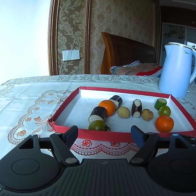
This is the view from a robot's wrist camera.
Estimate the distance from the camera to the cucumber stub at (160,104).
Answer:
Depth: 0.299 m.
How long is the green tomato at (97,126) please?
Answer:
Best guess, 0.030 m.
Find the true width of the green tomato at (97,126).
Answer:
About 0.020 m across.
Which has the larger depth value, the desk at (23,102) or the shallow tray at (105,136)?
Answer:
The more distant is the desk.
Say the depth of the white kettle at (179,71).
Answer:
0.381 m or so.
